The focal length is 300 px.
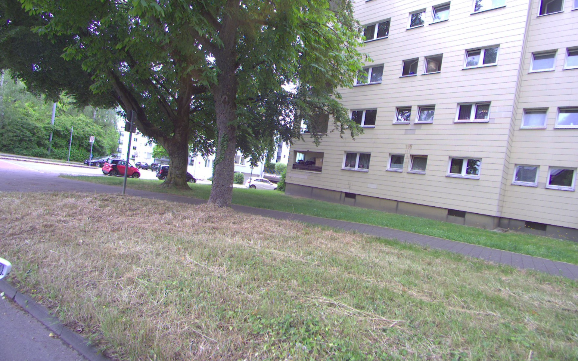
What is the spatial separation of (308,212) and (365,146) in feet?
26.9

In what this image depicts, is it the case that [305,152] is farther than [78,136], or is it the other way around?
[78,136]

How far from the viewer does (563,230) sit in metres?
13.2

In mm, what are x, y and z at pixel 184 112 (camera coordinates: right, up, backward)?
(-5573, 3855, -15677)

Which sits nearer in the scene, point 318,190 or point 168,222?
point 168,222

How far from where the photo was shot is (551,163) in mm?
13600

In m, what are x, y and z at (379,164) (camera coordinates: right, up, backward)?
(5.29, 1.40, -17.67)

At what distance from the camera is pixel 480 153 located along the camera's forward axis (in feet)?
46.6

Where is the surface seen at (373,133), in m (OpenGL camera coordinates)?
(5.03, 3.23, -18.08)

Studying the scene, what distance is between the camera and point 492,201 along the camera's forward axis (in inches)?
542

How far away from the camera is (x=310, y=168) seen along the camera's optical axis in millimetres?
21345

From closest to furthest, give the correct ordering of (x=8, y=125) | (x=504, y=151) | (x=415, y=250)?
(x=415, y=250), (x=504, y=151), (x=8, y=125)

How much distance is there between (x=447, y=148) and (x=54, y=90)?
2034cm

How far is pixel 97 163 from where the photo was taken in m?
36.5

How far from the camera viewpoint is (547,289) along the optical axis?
15.1ft

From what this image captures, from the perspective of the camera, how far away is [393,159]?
57.9 ft

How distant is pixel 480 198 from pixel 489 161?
1701mm

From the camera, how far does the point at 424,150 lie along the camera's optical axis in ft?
52.4

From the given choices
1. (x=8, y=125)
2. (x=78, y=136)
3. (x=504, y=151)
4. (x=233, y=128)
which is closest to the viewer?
(x=233, y=128)

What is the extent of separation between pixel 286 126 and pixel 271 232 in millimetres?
10803

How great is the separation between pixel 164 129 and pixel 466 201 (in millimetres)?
17686

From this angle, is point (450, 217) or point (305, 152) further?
point (305, 152)

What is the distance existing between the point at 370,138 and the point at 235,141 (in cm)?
1215
